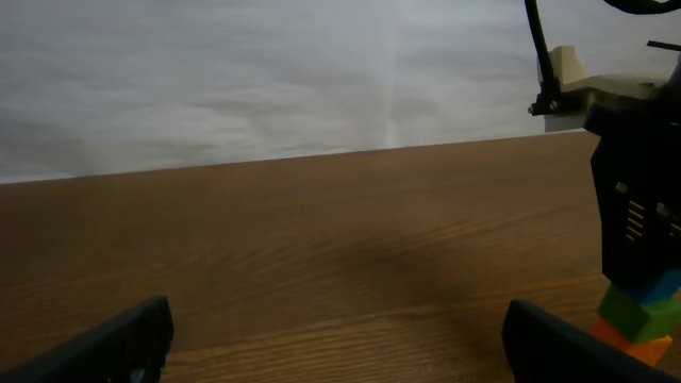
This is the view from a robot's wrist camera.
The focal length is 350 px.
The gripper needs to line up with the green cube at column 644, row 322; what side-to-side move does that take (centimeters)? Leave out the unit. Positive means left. -18.2
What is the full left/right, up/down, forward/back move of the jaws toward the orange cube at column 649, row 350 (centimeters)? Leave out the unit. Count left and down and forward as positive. -19.6, +11.3, +9.2
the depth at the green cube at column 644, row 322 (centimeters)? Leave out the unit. 20.6
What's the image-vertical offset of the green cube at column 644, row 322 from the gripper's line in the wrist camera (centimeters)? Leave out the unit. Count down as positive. +8.7
